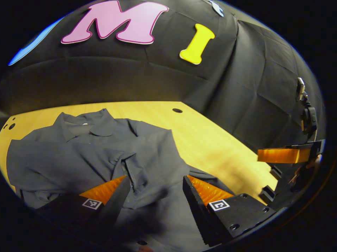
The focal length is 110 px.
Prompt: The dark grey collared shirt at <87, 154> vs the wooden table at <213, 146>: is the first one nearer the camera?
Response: yes

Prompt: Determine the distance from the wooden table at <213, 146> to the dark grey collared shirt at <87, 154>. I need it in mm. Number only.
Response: 368

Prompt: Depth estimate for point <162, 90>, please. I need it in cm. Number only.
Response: 56.1

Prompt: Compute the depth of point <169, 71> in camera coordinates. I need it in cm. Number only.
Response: 47.4

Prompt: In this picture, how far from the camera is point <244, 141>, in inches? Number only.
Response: 25.9

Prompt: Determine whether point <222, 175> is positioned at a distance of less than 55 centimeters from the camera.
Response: yes

